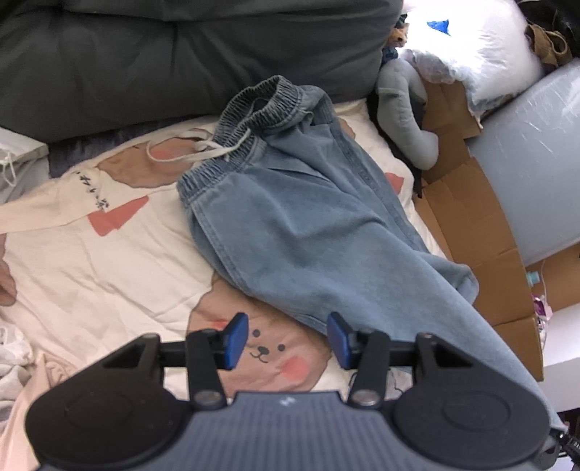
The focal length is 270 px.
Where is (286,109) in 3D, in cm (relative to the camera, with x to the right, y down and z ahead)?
(-0.3, -21.7, 36.9)

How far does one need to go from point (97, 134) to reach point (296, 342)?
1.471 ft

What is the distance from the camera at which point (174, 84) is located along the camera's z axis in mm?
303

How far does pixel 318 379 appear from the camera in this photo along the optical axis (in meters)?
0.359

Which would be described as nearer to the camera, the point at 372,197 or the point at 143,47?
the point at 143,47

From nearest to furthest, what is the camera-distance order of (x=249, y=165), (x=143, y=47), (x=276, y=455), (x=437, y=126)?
(x=276, y=455)
(x=143, y=47)
(x=249, y=165)
(x=437, y=126)

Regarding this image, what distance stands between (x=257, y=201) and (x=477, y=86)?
25.92 inches

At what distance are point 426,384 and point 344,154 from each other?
1.650ft

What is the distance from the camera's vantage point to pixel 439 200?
2.417 ft

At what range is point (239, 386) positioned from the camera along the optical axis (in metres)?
0.305

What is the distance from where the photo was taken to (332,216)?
0.404m

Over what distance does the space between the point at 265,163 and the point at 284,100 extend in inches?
4.15

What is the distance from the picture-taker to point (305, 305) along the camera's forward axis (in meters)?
0.359

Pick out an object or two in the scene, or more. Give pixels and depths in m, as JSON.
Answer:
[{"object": "grey neck pillow", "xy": [402, 108], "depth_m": 0.509}, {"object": "bear-print bedsheet", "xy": [108, 261], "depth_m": 0.278}, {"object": "elastic waistband", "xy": [253, 108], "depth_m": 0.399}, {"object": "dark grey cushion", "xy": [181, 54], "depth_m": 0.272}, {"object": "blue jeans", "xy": [290, 217], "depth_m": 0.372}]

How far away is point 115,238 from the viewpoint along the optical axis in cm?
29.2

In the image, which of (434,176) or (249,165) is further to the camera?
(434,176)

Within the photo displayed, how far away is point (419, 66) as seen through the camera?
21.37 inches

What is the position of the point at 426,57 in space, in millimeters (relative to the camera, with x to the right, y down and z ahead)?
(367, -519, 502)
